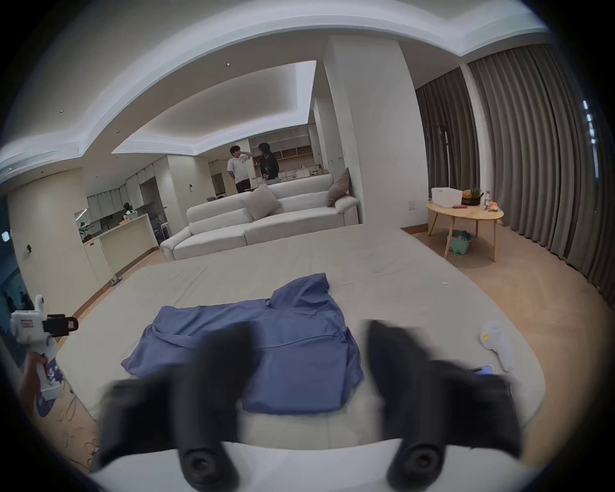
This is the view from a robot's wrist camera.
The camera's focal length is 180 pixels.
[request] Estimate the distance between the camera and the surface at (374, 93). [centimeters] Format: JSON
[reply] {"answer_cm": 129}
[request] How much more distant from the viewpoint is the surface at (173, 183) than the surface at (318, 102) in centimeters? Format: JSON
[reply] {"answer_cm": 107}
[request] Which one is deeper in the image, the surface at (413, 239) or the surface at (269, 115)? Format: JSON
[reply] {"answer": "surface at (269, 115)"}
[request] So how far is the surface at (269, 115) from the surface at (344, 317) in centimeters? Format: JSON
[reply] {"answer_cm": 537}
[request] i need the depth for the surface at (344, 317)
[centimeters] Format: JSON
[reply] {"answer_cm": 43}
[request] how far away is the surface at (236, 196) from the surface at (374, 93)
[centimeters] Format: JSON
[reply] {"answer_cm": 219}
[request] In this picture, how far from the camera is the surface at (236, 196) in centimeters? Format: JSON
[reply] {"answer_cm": 247}
